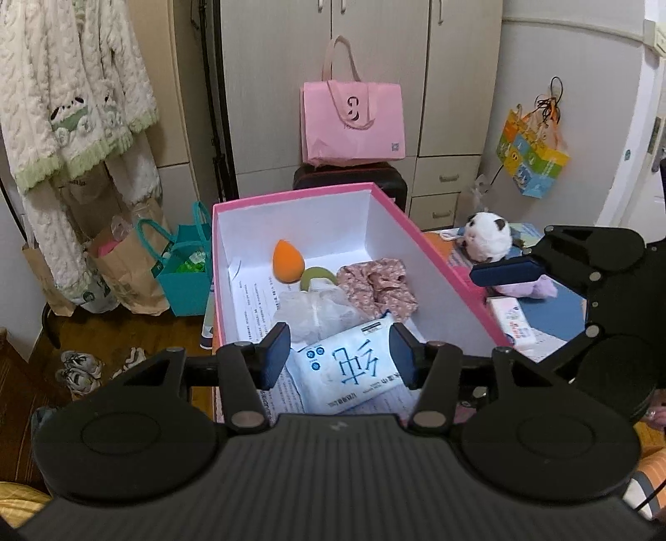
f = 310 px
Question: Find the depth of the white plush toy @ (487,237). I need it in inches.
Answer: 16.1

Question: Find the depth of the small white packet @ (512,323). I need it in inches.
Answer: 12.9

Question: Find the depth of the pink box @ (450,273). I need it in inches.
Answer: 10.6

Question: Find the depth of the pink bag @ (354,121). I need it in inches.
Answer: 35.1

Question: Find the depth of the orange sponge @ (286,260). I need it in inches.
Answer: 15.1

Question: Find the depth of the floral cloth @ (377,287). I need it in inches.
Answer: 13.8

